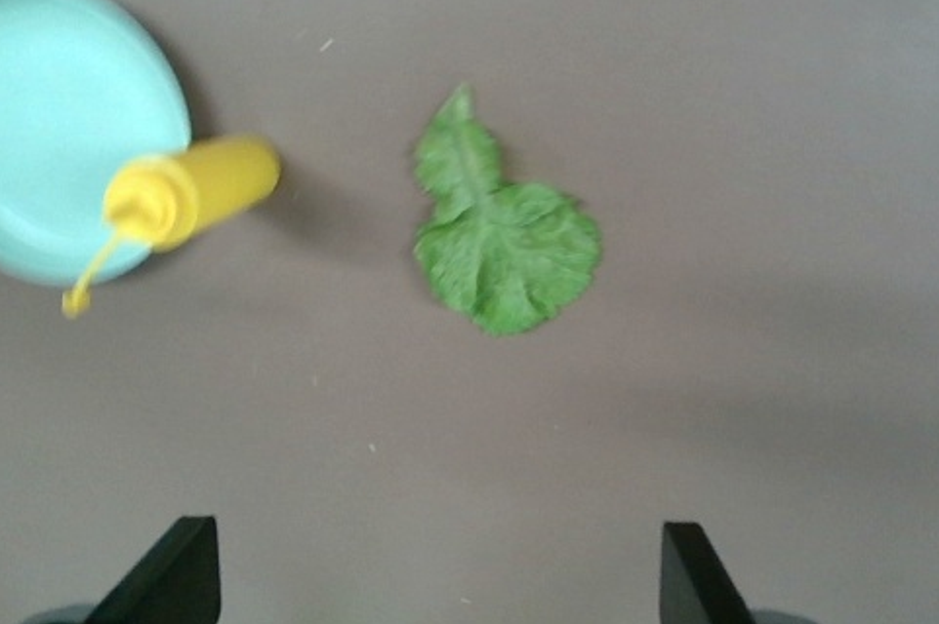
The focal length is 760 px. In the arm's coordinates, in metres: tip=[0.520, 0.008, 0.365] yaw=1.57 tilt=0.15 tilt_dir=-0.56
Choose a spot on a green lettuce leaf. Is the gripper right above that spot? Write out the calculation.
Green lettuce leaf: pixel (506, 252)
Going straight down, the gripper lands at: (516, 226)
Gap right in the image ≈ -0.007 m
Gap up in the image ≈ -0.018 m
Image right, in the arm's axes = (cos(yaw), sin(yaw)) = (cos(1.57), sin(1.57)) = (0.001, 1.000)
Image up, in the arm's axes = (-sin(yaw), cos(yaw)) = (-1.000, 0.001)
Move = gap right × image right + gap up × image up = -0.007 × (0.001, 1.000) + (-0.018) × (-1.000, 0.001) = (0.018, -0.007) m
Goal = tip + move = (0.520, 0.008) + (0.018, -0.007) = (0.538, 0.001) m
Length of the move = √(0.018² + (-0.007)²) = 0.019 m
Lined up (within 0.02 m)? 0.019 < 0.02, so yes
